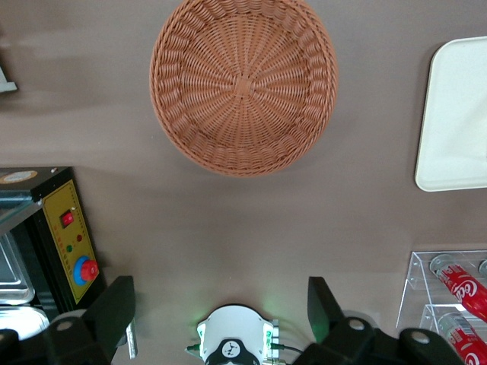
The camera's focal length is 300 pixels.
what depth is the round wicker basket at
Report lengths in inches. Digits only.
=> 19.7
